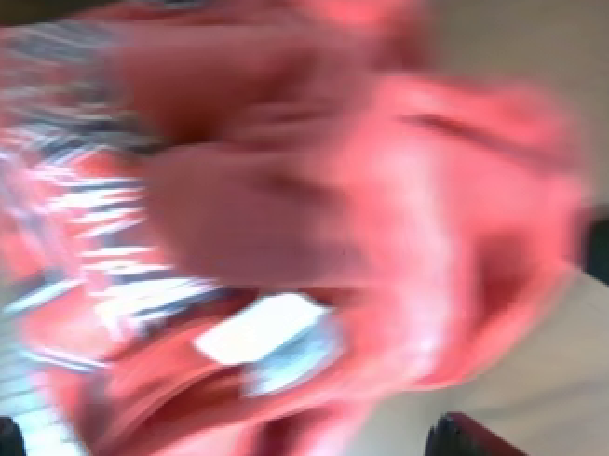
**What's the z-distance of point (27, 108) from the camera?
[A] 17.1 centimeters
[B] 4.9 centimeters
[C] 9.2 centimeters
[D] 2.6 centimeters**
[A]

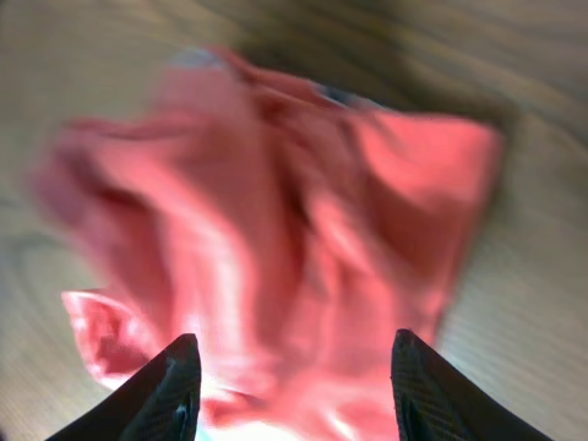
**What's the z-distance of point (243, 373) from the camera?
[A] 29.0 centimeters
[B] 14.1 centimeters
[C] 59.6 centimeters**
[B]

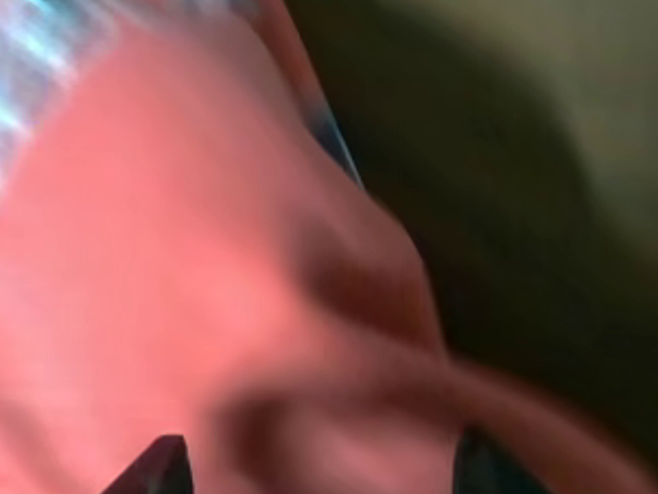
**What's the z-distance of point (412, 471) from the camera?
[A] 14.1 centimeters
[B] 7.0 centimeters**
[A]

